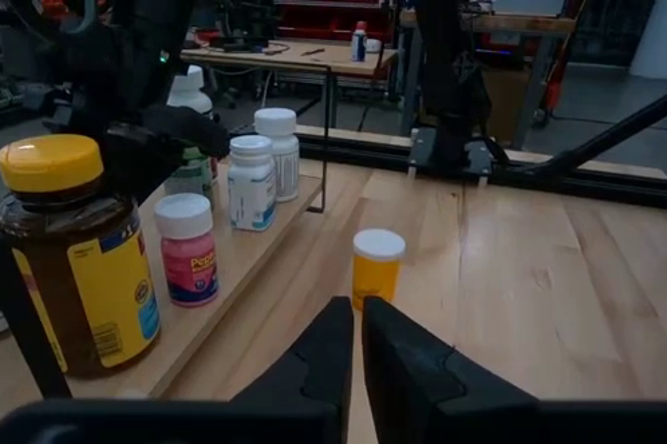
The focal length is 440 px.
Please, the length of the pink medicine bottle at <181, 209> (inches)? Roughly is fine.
3 inches.
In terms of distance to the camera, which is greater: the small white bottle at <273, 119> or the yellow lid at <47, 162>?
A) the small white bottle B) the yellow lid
A)
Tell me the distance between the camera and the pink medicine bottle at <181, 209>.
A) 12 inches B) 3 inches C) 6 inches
A)
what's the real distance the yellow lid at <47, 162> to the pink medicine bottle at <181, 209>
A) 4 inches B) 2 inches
A)
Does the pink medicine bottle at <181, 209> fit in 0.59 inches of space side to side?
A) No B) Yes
A)
